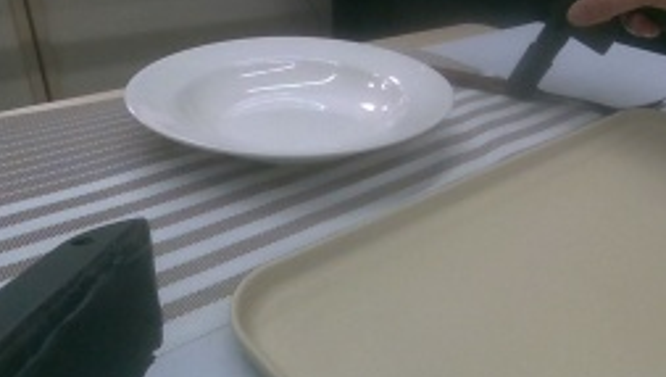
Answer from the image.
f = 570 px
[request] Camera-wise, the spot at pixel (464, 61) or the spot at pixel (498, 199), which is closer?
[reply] The spot at pixel (498, 199)
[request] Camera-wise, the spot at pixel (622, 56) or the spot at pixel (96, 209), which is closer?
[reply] The spot at pixel (96, 209)
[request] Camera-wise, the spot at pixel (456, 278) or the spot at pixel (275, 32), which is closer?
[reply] The spot at pixel (456, 278)
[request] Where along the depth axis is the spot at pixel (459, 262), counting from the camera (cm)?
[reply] 27.2 cm
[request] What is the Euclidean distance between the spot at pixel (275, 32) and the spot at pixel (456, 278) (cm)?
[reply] 166.1 cm
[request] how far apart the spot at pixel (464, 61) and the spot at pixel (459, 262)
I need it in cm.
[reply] 33.7 cm
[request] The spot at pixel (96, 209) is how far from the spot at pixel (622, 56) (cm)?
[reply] 53.7 cm
